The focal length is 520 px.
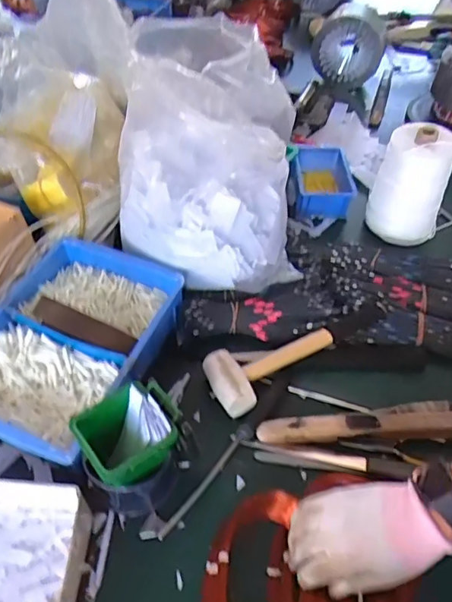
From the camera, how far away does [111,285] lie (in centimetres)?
73.3

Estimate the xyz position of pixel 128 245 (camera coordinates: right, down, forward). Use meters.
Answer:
(-0.143, -0.080, 0.763)

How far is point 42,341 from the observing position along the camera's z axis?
2.161 feet

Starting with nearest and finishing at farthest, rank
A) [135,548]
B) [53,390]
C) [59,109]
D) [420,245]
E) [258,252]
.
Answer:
[135,548]
[53,390]
[258,252]
[59,109]
[420,245]

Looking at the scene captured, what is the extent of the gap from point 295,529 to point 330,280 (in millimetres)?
396

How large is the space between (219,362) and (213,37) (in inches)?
20.38

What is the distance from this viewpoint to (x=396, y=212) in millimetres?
860

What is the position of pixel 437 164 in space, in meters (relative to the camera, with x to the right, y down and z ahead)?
(0.318, -0.205, 0.810)

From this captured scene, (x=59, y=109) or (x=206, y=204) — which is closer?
(x=206, y=204)

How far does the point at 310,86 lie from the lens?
1143 mm

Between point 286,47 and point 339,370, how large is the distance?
100.4cm

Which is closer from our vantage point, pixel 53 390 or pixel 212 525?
pixel 212 525

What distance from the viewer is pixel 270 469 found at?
0.618m

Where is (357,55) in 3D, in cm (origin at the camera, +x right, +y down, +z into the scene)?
(30.9, -57.8, 127.7)

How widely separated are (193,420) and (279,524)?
6.55 inches

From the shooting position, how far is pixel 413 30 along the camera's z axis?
1554 mm

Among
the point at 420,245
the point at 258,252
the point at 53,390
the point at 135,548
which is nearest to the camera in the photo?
the point at 135,548

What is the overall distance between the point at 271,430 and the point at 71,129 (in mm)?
540

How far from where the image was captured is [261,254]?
70.5 centimetres

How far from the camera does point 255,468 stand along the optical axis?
615mm

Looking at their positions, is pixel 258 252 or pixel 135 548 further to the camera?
pixel 258 252

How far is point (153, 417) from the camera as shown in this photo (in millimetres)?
514

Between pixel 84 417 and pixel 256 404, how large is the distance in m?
0.223
